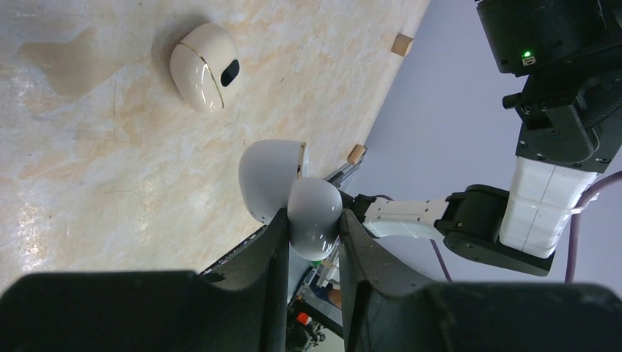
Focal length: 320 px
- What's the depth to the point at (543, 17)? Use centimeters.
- Roughly 17.8 centimeters
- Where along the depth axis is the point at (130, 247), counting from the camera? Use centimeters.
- Roughly 23.6 centimeters
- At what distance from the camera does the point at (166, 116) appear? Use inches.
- Roughly 8.0 inches
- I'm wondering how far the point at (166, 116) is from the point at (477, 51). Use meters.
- Roughly 0.806 meters
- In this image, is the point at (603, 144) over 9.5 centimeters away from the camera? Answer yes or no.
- Yes
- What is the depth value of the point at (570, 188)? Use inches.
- Roughly 10.5 inches
